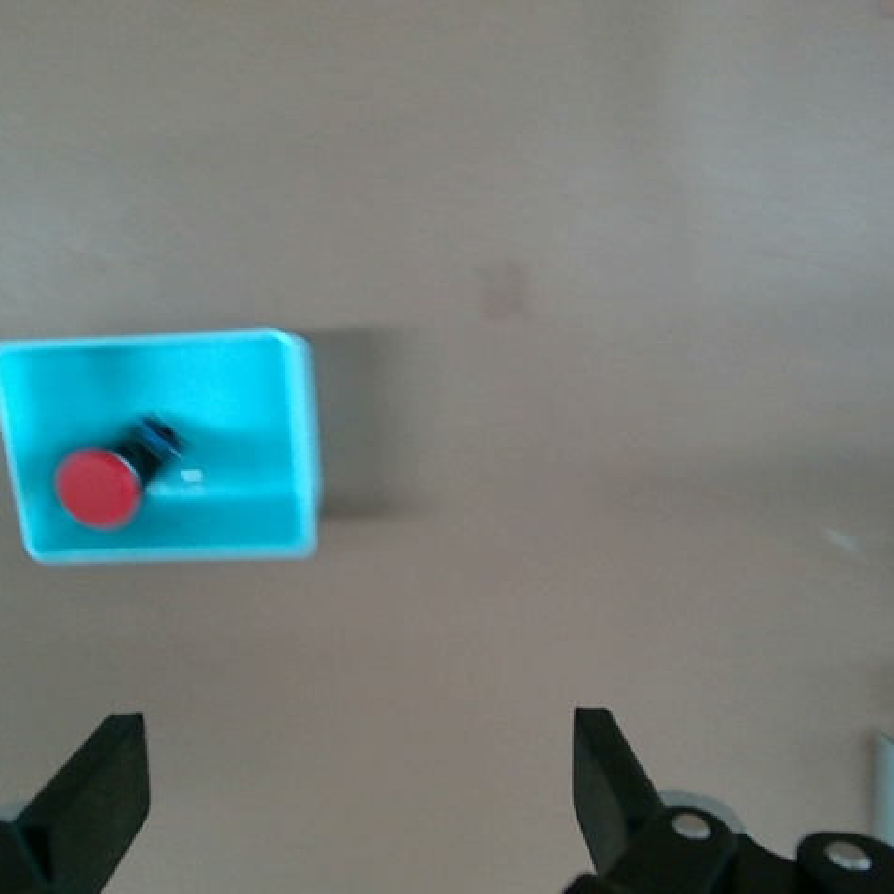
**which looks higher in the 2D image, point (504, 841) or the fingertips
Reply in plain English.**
In the 2D image, the fingertips appear higher than point (504, 841).

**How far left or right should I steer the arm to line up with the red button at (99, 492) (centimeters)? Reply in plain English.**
The left/right gap between the gripper fingers and the red button at (99, 492) measures 14 cm to the left.

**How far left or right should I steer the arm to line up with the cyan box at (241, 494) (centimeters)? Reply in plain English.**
The left/right gap between the gripper fingers and the cyan box at (241, 494) measures 9 cm to the left.

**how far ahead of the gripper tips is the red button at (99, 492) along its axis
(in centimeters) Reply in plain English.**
To be level with the red button at (99, 492), the gripper must still advance 18 cm.

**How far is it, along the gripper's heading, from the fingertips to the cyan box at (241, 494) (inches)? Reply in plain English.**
Looking down the gripper's axis, the fingertips are behind the cyan box at (241, 494) by 10 in.

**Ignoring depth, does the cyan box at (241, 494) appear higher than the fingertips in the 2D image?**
Yes.

